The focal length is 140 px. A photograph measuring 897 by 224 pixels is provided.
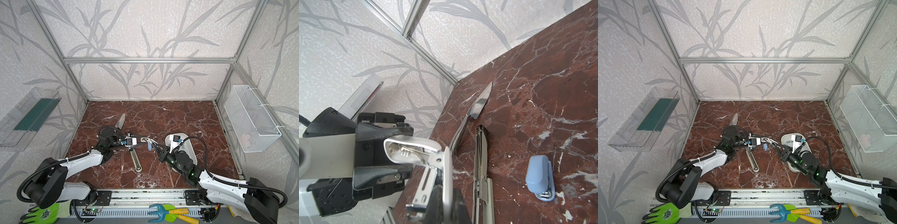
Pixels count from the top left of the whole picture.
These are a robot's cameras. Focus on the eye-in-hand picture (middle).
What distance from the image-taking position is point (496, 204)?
27.4cm

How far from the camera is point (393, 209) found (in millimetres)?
600

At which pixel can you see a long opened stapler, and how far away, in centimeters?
(488,195), 29.1 centimeters

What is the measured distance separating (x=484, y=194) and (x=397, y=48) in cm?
77.7

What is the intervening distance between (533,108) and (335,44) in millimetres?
823

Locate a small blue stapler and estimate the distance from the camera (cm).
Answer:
[539, 177], 21.1 cm

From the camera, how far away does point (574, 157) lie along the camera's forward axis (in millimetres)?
224

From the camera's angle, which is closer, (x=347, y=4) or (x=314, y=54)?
(x=314, y=54)

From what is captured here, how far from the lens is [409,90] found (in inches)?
31.00

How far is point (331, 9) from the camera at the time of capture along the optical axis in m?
0.650

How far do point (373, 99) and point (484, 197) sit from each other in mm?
632

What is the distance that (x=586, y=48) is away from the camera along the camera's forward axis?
312 millimetres

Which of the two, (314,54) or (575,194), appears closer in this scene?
(575,194)

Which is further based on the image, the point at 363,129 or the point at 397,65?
the point at 397,65

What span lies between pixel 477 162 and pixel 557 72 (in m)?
0.267

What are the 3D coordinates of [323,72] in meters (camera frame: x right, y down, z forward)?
(-0.537, -0.161, 0.601)

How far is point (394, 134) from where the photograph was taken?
0.445ft

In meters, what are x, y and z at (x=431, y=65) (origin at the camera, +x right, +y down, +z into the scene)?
(-0.109, -0.269, 0.877)

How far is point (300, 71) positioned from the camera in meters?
0.562
